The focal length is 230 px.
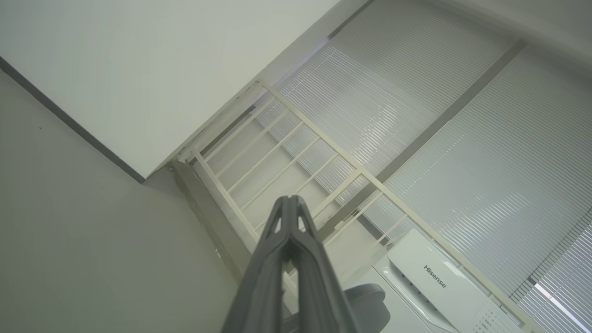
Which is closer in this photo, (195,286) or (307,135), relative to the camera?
(195,286)

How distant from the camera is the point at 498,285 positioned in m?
1.21

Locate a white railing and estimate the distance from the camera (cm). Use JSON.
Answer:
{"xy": [296, 153], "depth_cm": 159.5}

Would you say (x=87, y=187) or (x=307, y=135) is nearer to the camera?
(x=87, y=187)

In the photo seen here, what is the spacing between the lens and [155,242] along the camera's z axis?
1.05 metres

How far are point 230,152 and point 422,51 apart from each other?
5.448ft

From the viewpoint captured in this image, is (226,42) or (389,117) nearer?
(226,42)

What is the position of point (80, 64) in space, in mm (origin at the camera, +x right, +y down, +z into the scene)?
(-1104, -588, 1083)

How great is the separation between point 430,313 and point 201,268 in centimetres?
107.1

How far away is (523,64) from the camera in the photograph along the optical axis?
145.1 centimetres

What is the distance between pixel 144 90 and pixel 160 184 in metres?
0.60

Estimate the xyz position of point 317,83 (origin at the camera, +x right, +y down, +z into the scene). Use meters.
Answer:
(0.168, -0.770, 1.811)

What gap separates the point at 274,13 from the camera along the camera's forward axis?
125.7 cm

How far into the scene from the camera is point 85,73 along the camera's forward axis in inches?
43.37

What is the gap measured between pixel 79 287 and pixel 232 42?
1.29 metres

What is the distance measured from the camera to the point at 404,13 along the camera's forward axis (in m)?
1.80

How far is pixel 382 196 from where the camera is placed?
54.90 inches

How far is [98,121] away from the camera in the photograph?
3.920 ft
